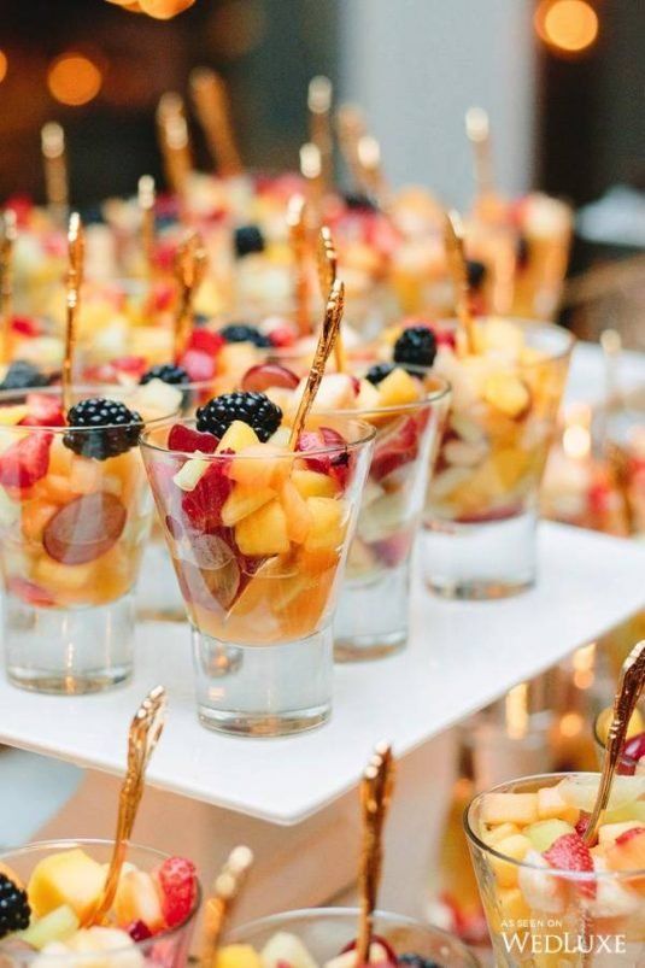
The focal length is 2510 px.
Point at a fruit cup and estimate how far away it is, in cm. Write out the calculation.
Location: (258, 555)
Edges: (248, 393), (270, 733)
Apparent span = √((270 − 248)² + (733 − 393)²) = 341 px
Real span ≈ 10.2 cm
Depth = focal length × real span / apparent span = 2510 × 10.2 / 341 = 75.1 cm
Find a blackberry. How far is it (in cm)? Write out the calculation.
Location: (239, 411)
Edges: (197, 414), (281, 414)
Apparent span = 281 − 197 = 84 px
Real span ≈ 2.5 cm
Depth = focal length × real span / apparent span = 2510 × 2.5 / 84 = 74.7 cm
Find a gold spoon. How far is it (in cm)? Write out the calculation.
Location: (132, 790)
Edges: (100, 922), (158, 686)
Apparent span = √((158 − 100)² + (922 − 686)²) = 243 px
Real span ≈ 6.6 cm
Depth = focal length × real span / apparent span = 2510 × 6.6 / 243 = 68.2 cm
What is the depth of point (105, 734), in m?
0.775
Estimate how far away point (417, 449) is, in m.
0.825
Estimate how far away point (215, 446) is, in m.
0.750
